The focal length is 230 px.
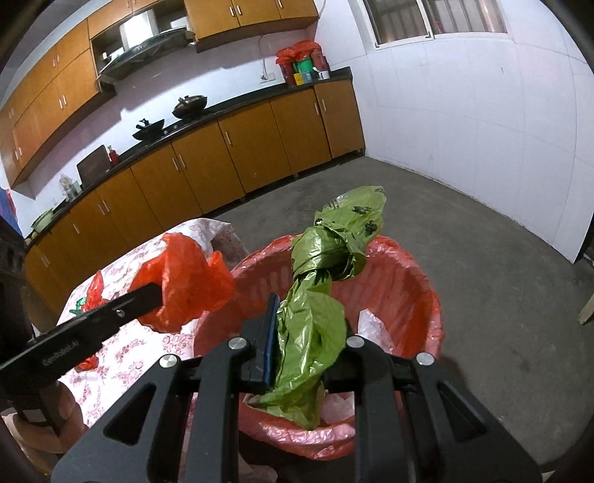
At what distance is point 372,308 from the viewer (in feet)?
1.13

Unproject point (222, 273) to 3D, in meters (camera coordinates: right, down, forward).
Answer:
(-0.057, 0.024, 0.168)

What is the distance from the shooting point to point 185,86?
5.172 ft

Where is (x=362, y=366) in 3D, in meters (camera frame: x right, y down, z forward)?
(0.022, 0.041, 0.065)

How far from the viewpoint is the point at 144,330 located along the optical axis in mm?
271

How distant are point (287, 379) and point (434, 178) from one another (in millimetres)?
1658

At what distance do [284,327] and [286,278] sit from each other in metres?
0.27

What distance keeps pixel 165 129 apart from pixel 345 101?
157.1cm

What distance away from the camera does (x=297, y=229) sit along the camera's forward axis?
131.4 cm

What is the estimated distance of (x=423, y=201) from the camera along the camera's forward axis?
118.9 centimetres

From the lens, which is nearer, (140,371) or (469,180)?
(140,371)

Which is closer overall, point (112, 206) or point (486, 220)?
point (486, 220)

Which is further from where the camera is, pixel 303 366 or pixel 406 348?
pixel 406 348

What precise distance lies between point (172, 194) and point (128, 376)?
5.321 feet

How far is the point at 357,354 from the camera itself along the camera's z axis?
0.07m

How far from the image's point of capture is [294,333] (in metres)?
0.08

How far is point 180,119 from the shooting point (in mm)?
1546
